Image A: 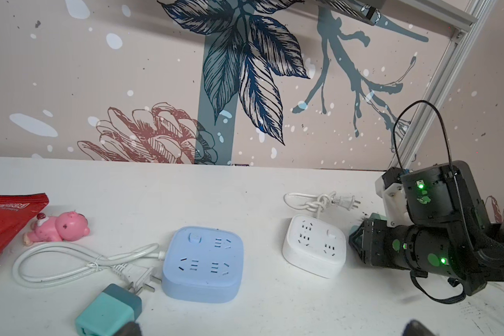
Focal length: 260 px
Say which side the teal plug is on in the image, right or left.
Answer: Left
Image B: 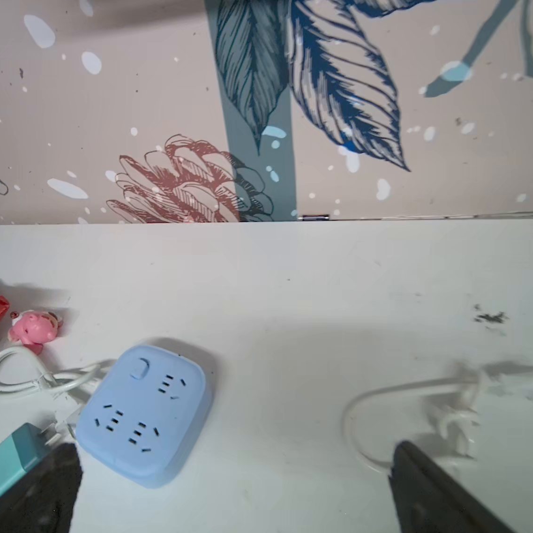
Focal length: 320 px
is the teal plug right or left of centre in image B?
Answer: Left
